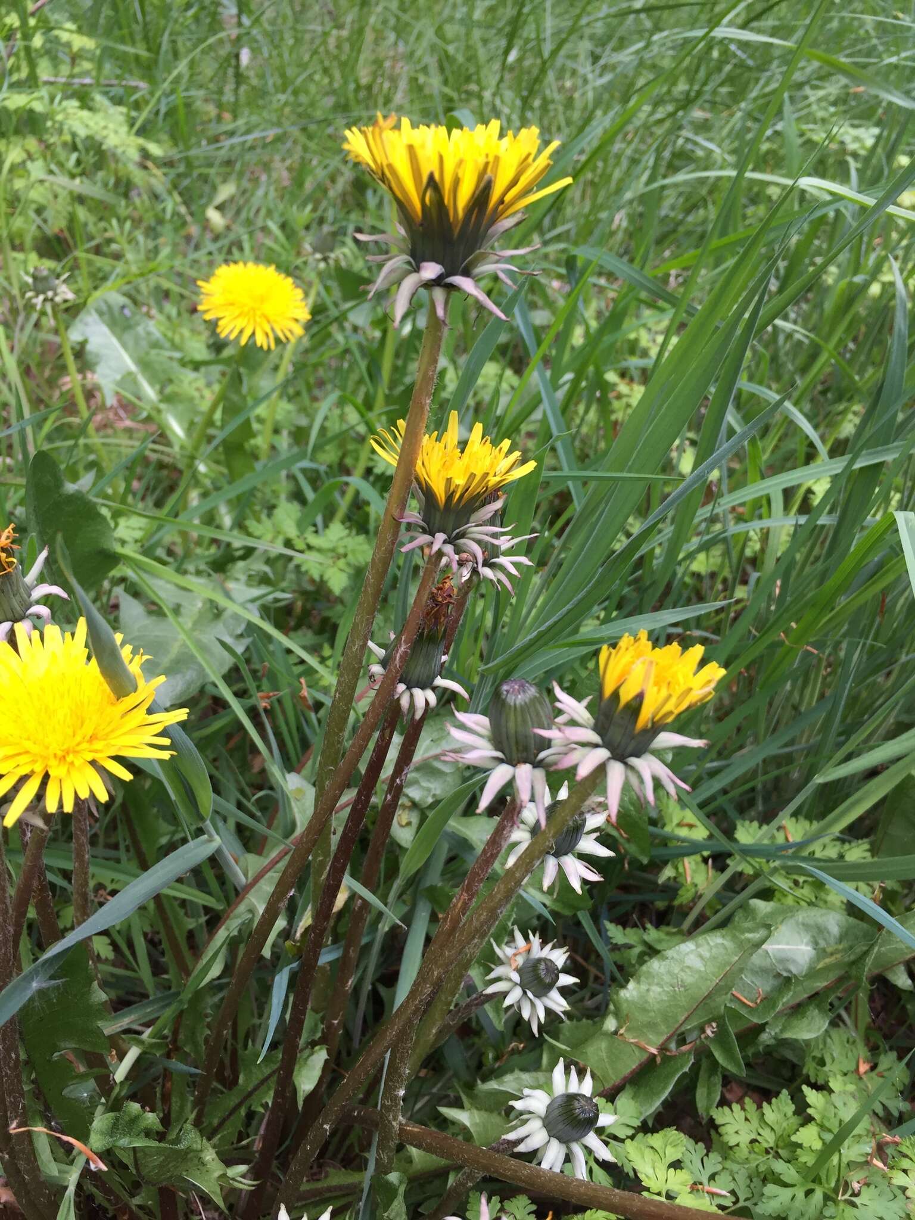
Q1. What gripper opening do I need for the dandelion stem located at x=374, y=578? No need to be exact.
A1. 3 millimetres.

Q2. Please report the distance between the lens and the reddish brown stem located at x=308, y=845. No need to be exact.
A2. 242 millimetres.

